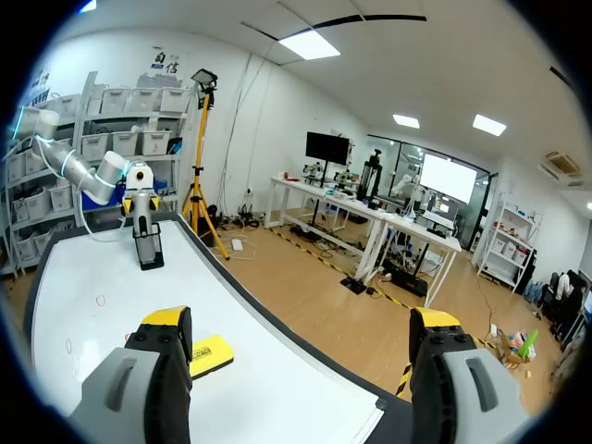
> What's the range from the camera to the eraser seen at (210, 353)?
About 22.8 cm from the camera.
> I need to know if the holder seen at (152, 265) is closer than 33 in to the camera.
Yes
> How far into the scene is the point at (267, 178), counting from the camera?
Around 319.0 cm.
